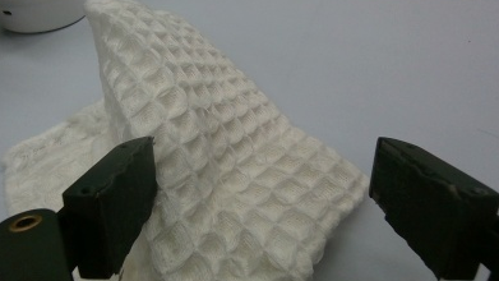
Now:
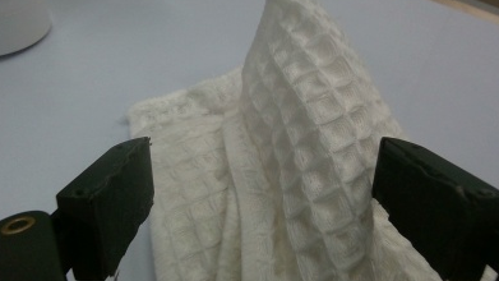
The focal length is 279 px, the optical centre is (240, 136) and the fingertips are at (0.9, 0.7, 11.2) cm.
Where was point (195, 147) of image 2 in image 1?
[69, 171]
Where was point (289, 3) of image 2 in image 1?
[99, 16]
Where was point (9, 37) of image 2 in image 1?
out of view
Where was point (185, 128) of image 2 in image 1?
[59, 157]
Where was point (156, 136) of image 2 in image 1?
[28, 171]
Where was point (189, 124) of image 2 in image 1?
[64, 152]
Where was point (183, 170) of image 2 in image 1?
[55, 197]
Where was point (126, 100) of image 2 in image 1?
[6, 147]
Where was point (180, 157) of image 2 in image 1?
[52, 185]
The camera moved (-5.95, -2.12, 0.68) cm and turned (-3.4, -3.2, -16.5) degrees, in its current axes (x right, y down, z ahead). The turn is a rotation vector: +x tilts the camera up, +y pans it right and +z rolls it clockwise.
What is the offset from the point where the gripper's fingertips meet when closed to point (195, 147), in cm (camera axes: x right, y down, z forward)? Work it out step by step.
Match in image 1: (69, 171)
Lens distortion: small
With the camera's turn undone = (69, 171) rotated by (3.4, 3.2, 16.5) degrees = (89, 108)
Disparity in x = 89 - 195 = -106 px
Pixels from centre = 89 - 240 = -151 px
Depth = (focal length × move right - pixels from centre × move ahead) / disparity = (279 × (-5.95) - (-151) × 0.68) / (-106) = (-1660.05 - (-102.68)) / (-106) = -1557.37 / (-106) = 14.7 cm
Right of the camera = (x - centre x) × depth / focal length = (195 - 240) × 14.7 / 279 = -2.4 cm
Down from the camera = (y - centre y) × depth / focal length = (147 - 136) × 14.7 / 279 = 0.6 cm
From the fingertips = (right, down, depth) - fingertips = (-2.4, 0.6, 14.7) - (0.9, 0.7, 11.2) = (-3.3, -0.1, 3.5) cm
Would the fingertips close on that exact spot? no
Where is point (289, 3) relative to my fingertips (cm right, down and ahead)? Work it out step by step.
Match in image 1: (99, 16)
Lens distortion: small
With the camera's turn undone = (99, 16) rotated by (3.4, 3.2, 16.5) degrees = (156, -35)
Disparity in x = 156 - 289 = -133 px
Pixels from centre = 156 - 240 = -84 px
Depth = (focal length × move right - pixels from centre × move ahead) / disparity = (279 × (-5.95) - (-84) × 0.68) / (-133) = (-1660.05 - (-57.12)) / (-133) = -1602.93 / (-133) = 12.1 cm
Right of the camera = (x - centre x) × depth / focal length = (289 - 240) × 12.1 / 279 = 2.1 cm
Down from the camera = (y - centre y) × depth / focal length = (3 - 136) × 12.1 / 279 = -5.8 cm
From the fingertips = (right, down, depth) - fingertips = (2.1, -5.8, 12.1) - (0.9, 0.7, 11.2) = (1.2, -6.5, 0.9) cm
Would the fingertips close on that exact spot? no
